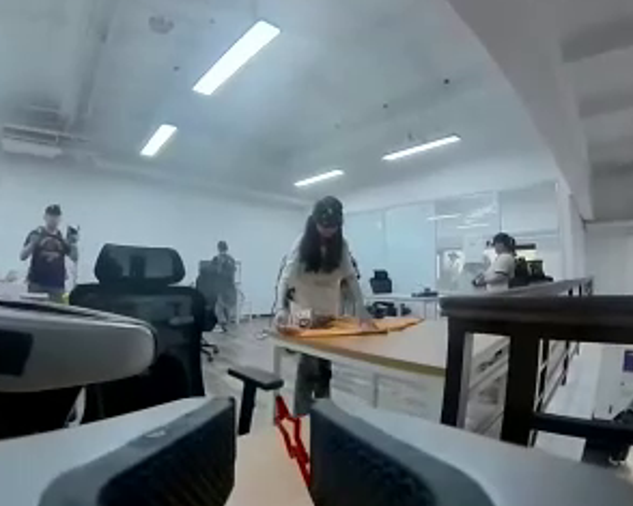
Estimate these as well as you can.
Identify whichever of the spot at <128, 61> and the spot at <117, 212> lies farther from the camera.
The spot at <117, 212>

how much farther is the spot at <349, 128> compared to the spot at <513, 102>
1.30m

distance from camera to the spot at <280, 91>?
4.87m

